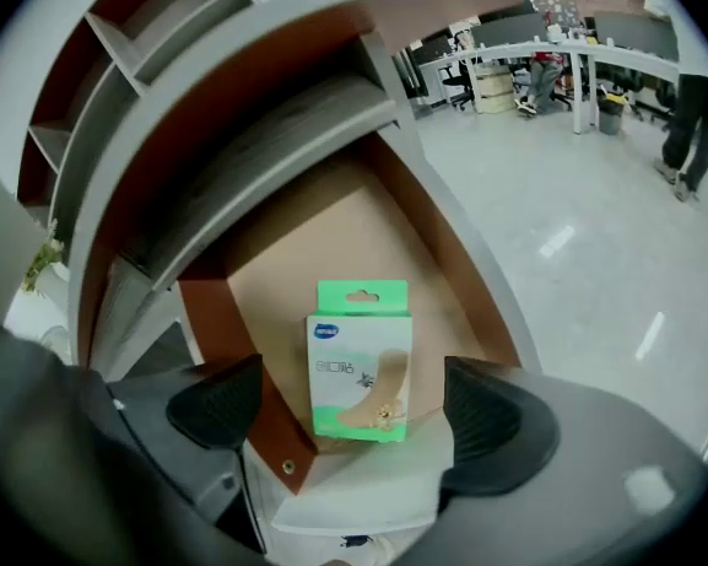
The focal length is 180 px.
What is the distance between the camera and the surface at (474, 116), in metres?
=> 1.512 m
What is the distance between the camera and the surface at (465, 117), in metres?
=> 1.575 m
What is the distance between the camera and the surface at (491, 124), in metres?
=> 1.283 m
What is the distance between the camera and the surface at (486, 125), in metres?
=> 1.310 m
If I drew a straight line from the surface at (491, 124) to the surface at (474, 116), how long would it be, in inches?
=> 17.0 in
